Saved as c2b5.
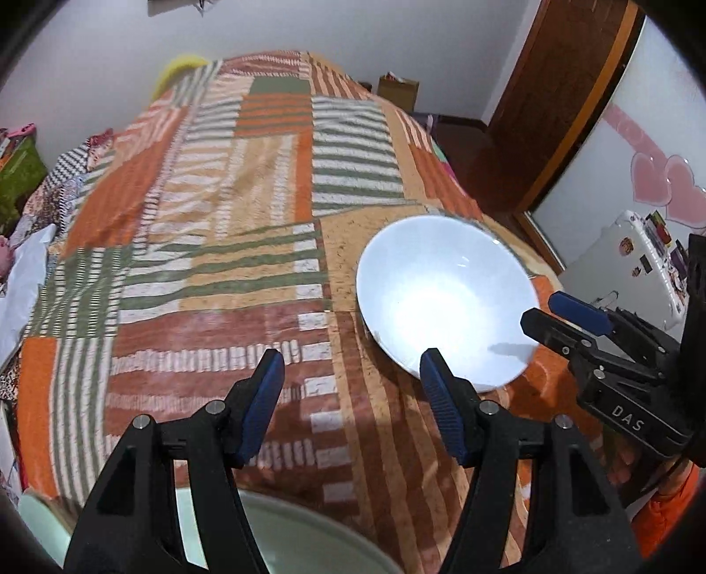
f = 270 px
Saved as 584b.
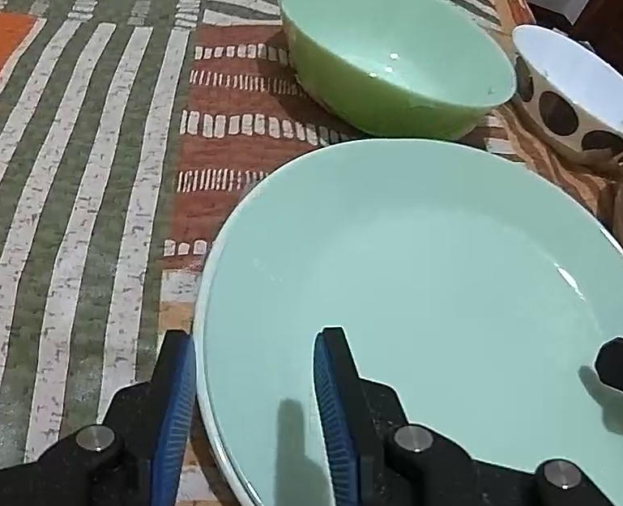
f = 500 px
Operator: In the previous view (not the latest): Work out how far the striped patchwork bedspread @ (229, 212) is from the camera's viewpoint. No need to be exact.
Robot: 0.28 metres.
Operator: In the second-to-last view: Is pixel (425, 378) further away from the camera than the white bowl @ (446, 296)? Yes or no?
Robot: no
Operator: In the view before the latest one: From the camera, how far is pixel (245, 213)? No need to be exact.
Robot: Around 0.28 metres.
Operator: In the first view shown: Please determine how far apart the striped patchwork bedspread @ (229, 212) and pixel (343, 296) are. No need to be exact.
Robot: About 0.17 metres.
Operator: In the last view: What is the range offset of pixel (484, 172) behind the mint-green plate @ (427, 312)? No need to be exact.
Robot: Pixel (484, 172) sits 0.03 metres further back.
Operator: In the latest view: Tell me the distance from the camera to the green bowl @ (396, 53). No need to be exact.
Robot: Roughly 0.31 metres.
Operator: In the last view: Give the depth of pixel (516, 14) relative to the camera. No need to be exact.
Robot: Looks like 0.54 metres.
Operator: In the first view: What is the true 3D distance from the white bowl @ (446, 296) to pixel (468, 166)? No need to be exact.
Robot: Around 1.56 metres, point to point.
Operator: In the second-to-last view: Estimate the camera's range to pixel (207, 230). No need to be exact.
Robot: I'd say 0.26 metres.
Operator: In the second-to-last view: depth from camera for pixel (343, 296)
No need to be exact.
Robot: That's 0.21 metres.
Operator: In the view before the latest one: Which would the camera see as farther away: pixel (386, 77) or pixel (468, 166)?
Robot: I'd go with pixel (468, 166).
